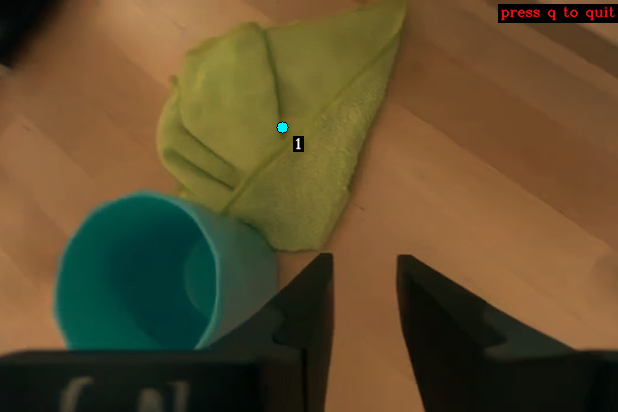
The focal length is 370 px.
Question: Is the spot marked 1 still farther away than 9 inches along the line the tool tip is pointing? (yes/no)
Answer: No.

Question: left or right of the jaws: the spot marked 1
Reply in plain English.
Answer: Hmm, left.

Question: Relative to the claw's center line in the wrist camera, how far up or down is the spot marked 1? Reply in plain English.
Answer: 0.7 inches up in the wrist view.

